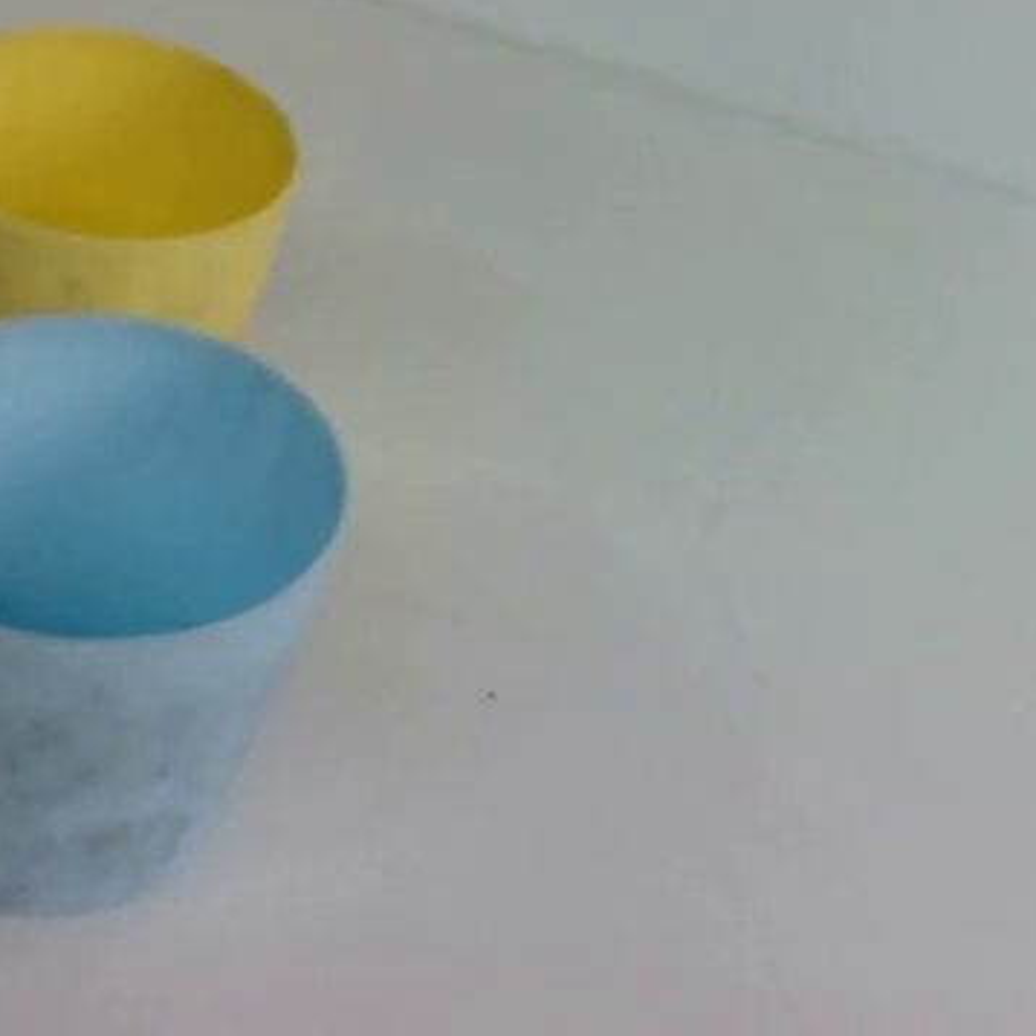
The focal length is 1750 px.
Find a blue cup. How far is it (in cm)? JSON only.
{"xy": [94, 502], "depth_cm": 31.9}
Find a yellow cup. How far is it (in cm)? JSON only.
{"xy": [99, 169], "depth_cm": 38.5}
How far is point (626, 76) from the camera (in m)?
0.59
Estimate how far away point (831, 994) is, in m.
0.34
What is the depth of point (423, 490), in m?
0.41
